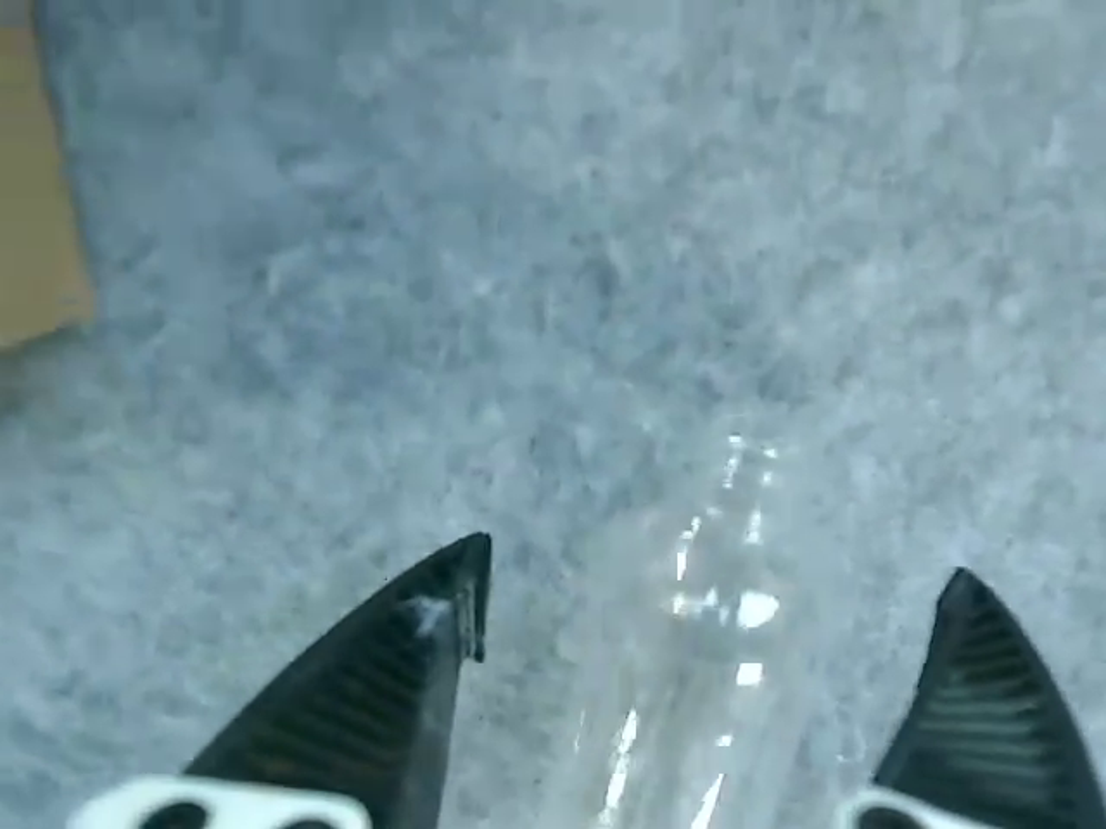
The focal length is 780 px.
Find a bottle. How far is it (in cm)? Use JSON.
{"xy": [693, 695], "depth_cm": 16.5}
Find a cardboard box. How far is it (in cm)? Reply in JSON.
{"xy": [44, 280], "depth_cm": 12.1}
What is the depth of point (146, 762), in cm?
17.1
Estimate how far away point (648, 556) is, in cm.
15.4
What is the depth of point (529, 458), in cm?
14.7
